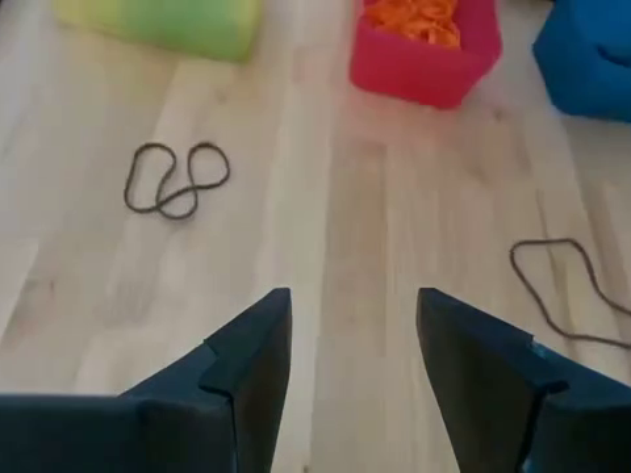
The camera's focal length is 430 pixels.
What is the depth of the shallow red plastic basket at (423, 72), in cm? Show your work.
Actual size ≈ 12.5 cm
Opposite edges: (352, 54), (500, 54)
Size in the image = 500 - 352 = 148 px
Distance = focal length * actual size / size in the image = 430 * 12.5 / 148 = 36.3 cm
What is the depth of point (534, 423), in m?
0.061
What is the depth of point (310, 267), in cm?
30.5
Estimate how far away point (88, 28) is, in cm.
36.6
